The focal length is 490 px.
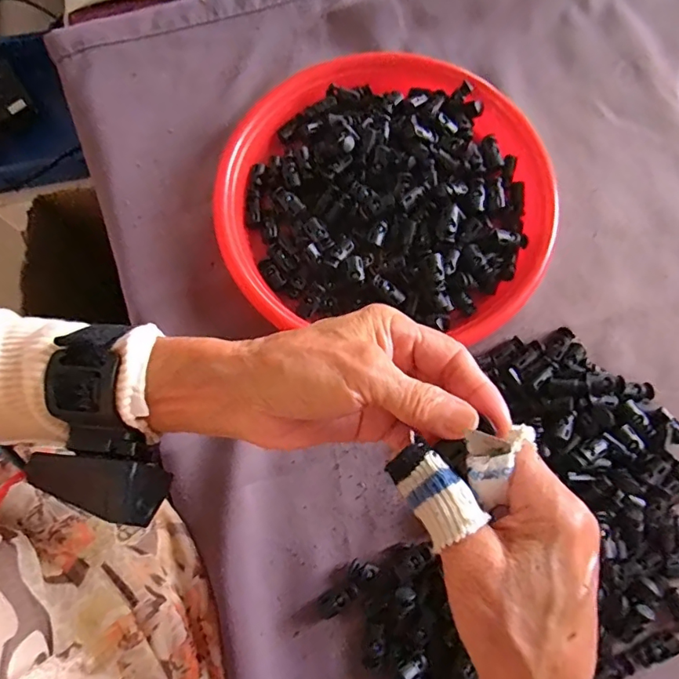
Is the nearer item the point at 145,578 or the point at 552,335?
the point at 145,578

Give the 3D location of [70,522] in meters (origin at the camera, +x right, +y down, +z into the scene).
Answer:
(-0.167, 0.113, 0.303)

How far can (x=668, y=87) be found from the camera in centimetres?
42.5

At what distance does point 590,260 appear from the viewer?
15.46 inches

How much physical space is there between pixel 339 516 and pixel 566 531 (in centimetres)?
18.6

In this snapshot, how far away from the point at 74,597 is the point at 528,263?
362 mm

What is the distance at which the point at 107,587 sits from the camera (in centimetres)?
28.2

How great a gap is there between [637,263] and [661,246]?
2.5cm

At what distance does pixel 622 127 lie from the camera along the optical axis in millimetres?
416

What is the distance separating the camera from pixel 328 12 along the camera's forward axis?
451mm

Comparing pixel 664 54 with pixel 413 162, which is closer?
pixel 413 162

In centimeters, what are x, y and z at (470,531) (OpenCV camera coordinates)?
(5.2, 7.6, 19.4)

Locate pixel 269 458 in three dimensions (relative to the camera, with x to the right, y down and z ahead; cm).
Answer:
(-5.0, 8.5, 35.2)

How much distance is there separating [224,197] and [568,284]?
0.911 ft

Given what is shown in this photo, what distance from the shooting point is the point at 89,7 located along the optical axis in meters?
0.46

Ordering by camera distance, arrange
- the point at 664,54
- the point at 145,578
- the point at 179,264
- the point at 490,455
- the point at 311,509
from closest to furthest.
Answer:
the point at 490,455, the point at 145,578, the point at 311,509, the point at 179,264, the point at 664,54

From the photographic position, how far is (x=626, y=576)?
314mm

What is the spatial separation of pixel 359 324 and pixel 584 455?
20.3 cm

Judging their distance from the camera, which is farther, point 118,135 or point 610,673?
point 118,135

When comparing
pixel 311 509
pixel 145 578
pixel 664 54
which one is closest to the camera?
pixel 145 578

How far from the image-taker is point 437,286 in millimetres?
357

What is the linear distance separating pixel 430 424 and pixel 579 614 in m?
0.09

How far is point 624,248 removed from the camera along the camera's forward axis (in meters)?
0.39
